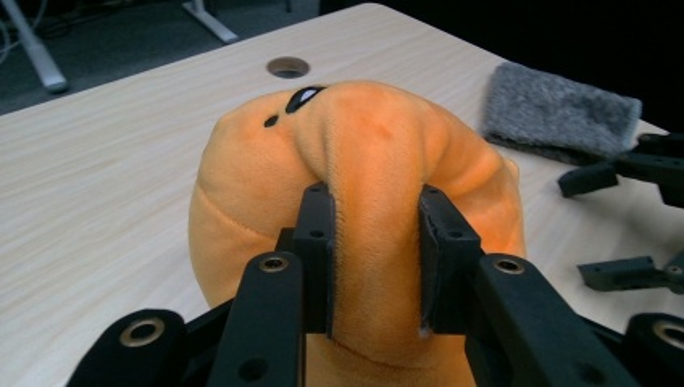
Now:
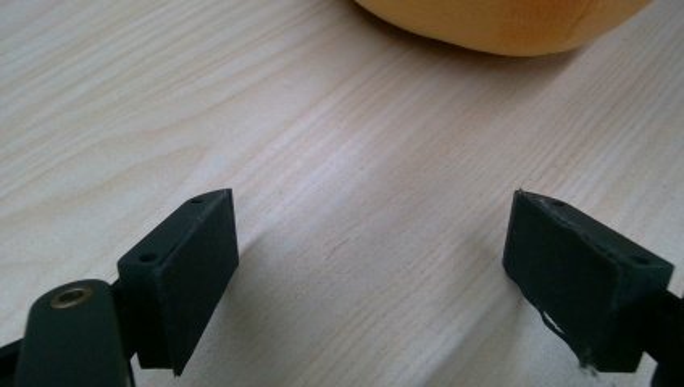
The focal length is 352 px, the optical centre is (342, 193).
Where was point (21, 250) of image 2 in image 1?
out of view
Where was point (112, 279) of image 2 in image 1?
on the gripper
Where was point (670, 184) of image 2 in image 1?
out of view
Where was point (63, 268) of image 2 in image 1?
out of view
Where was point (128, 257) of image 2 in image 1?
on the gripper
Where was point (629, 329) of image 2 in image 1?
on the gripper
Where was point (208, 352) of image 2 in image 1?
out of view
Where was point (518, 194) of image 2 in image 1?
on the gripper
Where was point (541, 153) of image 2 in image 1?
out of view
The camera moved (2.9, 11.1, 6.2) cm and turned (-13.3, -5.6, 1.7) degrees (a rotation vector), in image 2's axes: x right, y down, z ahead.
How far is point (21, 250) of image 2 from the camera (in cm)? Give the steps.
Match in image 1: out of view, so can't triangulate
Estimated depth ≈ 10.5 cm
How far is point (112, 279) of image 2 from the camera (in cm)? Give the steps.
Match in image 1: it moves with the camera, so can't triangulate
Estimated depth ≈ 10.1 cm
